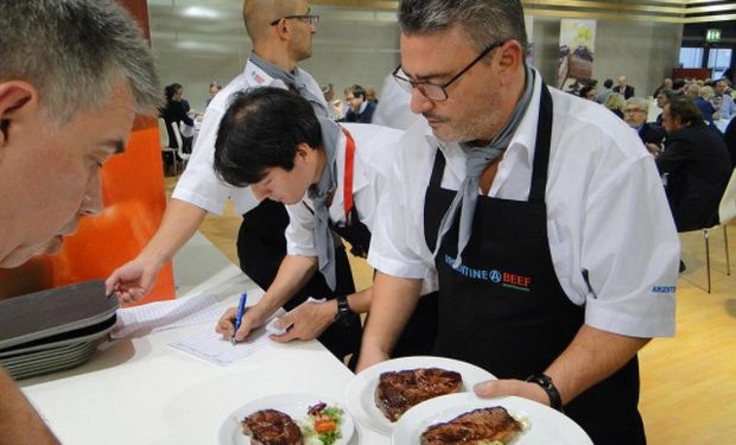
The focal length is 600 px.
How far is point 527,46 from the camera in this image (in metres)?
1.26

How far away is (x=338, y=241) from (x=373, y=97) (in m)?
8.15

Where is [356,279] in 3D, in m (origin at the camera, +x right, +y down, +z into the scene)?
(-0.08, 0.42, 4.45)

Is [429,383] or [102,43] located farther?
[429,383]

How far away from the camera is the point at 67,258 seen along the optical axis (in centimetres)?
178

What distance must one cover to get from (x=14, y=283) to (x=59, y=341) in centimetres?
50

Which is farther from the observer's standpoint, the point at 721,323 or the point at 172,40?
the point at 172,40

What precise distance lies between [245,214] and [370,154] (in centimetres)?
69

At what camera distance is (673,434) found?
2551 millimetres

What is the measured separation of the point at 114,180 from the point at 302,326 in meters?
0.78

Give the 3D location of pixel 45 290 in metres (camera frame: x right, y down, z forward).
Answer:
(-0.91, 0.19, 1.69)

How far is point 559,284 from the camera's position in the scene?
1244 millimetres

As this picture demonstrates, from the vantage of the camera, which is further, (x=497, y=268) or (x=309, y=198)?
(x=309, y=198)

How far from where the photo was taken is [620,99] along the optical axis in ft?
23.9

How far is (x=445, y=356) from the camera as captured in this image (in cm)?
148

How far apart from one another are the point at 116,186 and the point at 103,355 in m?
0.57

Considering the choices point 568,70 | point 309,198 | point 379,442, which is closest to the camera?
point 379,442

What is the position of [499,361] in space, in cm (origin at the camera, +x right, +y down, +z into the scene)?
(30, 31, 136)

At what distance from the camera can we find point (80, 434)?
1.12m

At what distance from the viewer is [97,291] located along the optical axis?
1.57m

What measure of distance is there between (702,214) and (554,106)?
12.1 feet

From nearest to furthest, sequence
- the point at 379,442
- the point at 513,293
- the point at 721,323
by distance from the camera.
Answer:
the point at 379,442
the point at 513,293
the point at 721,323

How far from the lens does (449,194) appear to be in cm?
136
